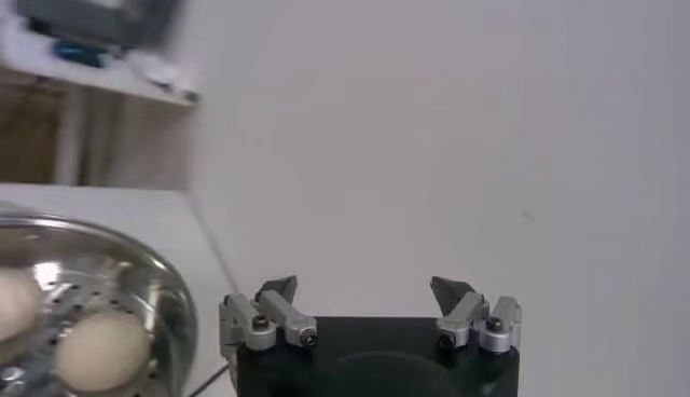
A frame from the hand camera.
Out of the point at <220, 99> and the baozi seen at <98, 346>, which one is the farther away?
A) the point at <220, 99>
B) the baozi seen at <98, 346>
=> A
